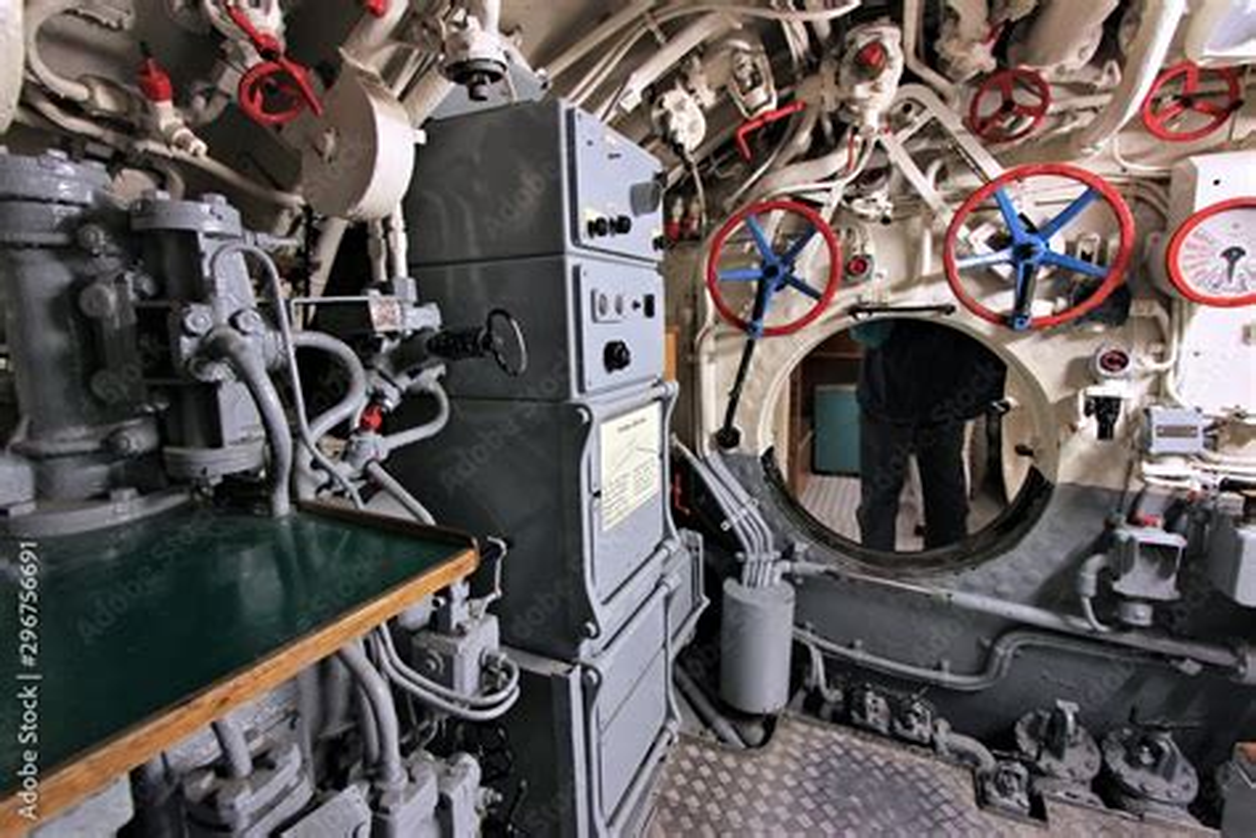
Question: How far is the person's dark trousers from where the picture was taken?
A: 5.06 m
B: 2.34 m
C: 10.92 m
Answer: B

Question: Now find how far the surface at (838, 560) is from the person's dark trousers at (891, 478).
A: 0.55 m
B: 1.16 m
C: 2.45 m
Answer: A

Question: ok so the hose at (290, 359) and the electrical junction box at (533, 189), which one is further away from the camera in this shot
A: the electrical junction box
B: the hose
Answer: A

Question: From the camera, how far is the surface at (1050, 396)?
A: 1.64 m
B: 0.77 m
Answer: A

